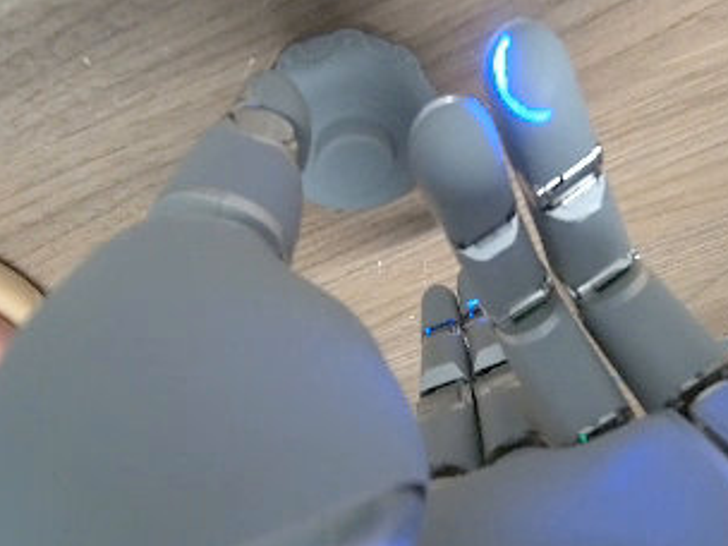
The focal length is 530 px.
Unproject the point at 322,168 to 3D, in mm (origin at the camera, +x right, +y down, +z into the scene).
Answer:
(-12, -30, 176)

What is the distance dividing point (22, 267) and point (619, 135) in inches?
9.53

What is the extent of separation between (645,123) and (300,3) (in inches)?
5.26

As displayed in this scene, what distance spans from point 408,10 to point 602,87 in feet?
0.249

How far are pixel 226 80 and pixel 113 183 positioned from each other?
0.194ft

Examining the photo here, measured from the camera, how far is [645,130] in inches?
7.98

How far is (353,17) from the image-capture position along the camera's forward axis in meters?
0.167

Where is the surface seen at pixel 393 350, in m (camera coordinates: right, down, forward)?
(0.019, 0.042, 0.309)

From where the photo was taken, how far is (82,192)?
211mm

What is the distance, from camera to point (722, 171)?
221 mm

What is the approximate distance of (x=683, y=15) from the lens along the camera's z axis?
0.169 metres

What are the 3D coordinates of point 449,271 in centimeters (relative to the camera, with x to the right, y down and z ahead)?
(4.3, 0.0, 25.9)

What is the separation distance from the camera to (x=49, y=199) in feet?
0.696

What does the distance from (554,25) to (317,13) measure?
0.243 feet

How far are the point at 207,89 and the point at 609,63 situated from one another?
0.442ft

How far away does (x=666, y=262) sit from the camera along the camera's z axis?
26.7 centimetres

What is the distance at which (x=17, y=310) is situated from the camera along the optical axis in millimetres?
230

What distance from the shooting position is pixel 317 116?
0.170 m
